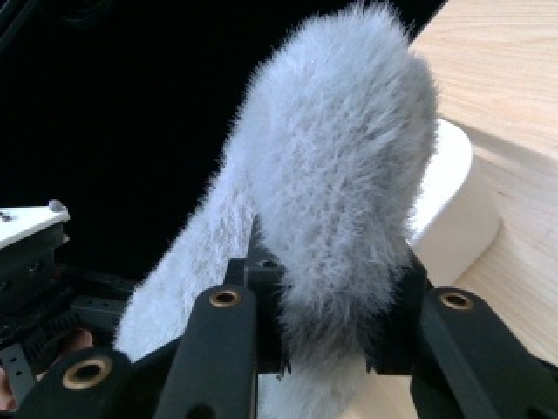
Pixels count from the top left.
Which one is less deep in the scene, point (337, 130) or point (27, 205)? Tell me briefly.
Of point (337, 130) and point (27, 205), the camera is closer to point (337, 130).
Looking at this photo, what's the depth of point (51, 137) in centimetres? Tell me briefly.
In this image, the depth of point (51, 137) is roughly 84.3cm.
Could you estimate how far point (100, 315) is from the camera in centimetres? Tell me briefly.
The camera sees point (100, 315) at a depth of 22.9cm.
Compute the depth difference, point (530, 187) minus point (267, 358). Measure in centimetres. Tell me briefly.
The range offset of point (530, 187) beyond point (267, 358) is 20.4cm.
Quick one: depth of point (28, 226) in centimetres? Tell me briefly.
From where the picture was taken, point (28, 226) is about 20.9cm away.
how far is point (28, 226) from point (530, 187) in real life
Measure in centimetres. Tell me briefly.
In the real scene, point (530, 187) and point (28, 226) are separated by 34.2cm, point to point.
